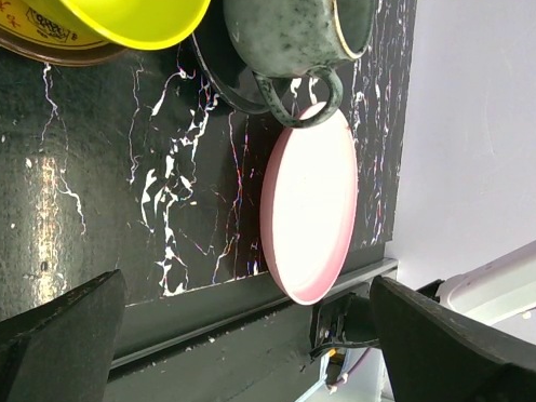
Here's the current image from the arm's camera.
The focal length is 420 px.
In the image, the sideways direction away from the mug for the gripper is left.
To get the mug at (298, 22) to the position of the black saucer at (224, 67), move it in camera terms 0.048 meters left, 0.010 meters down and 0.045 meters forward.
